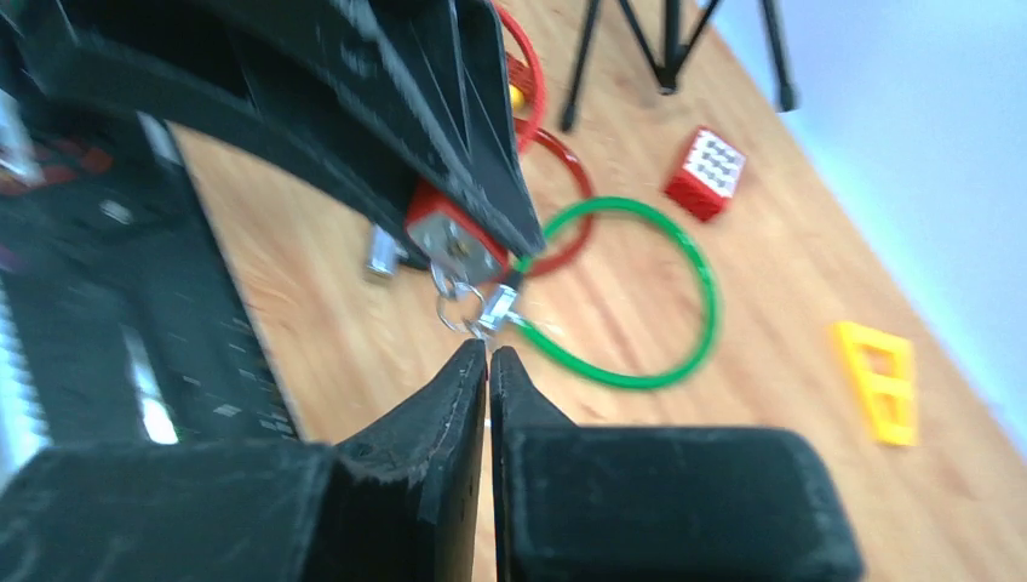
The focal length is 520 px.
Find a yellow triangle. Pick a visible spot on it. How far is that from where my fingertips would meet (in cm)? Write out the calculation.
Where the fingertips would meet: at (487, 351), depth: about 14.9 cm
Yellow triangle: at (882, 384), depth: about 54.5 cm
Forward = object depth - fingertip depth = 54.5 - 14.9 = 39.6 cm
Right of the fingertips: about 40.2 cm
Down from the fingertips: about 8.4 cm
Total distance = sqrt(forward^2 + right^2 + down^2) = sqrt(39.6^2 + 40.2^2 + 8.4^2) = 57.1 cm
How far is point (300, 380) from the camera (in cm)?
35.2
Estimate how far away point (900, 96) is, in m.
0.61
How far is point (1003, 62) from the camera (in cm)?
53.6
